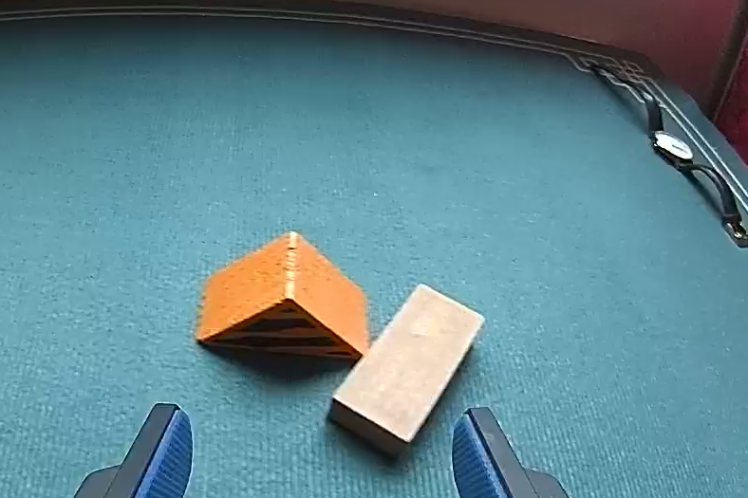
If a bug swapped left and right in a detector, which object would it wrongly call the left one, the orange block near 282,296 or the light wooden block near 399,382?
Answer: the light wooden block
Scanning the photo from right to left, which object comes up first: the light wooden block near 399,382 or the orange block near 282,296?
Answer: the light wooden block
